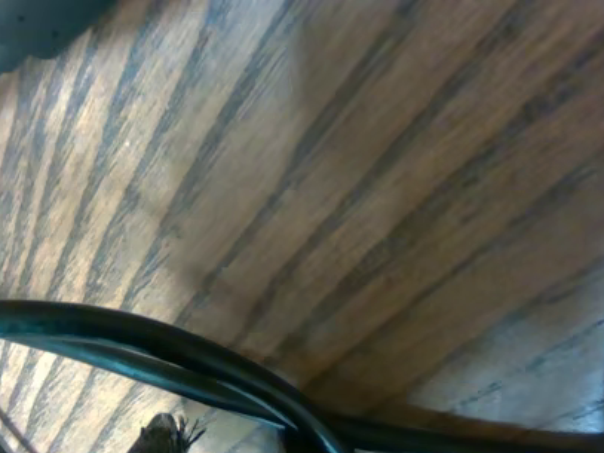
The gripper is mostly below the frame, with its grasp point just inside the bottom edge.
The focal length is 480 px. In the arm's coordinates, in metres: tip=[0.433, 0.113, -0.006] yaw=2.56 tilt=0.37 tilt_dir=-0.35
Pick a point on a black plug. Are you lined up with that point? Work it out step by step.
Black plug: at (34, 27)
Where the gripper would land: (244, 423)
Gap right in the picture ≈ -0.035 m
Gap up in the picture ≈ 0.073 m
Picture right, in the arm's axes = (cos(yaw), sin(yaw)) = (cos(2.56), sin(2.56)) = (-0.836, 0.549)
Picture up, in the arm's axes = (-sin(yaw), cos(yaw)) = (-0.549, -0.836)
Move = gap right × picture right + gap up × picture up = -0.035 × (-0.836, 0.549) + 0.073 × (-0.549, -0.836) = (-0.011, -0.080) m
Goal = tip + move = (0.433, 0.113) + (-0.011, -0.080) = (0.422, 0.033) m
Distance to move = √((-0.011)² + (-0.080)²) = 0.081 m
Lined up (within 0.02 m)? 0.081 ≥ 0.02, so no
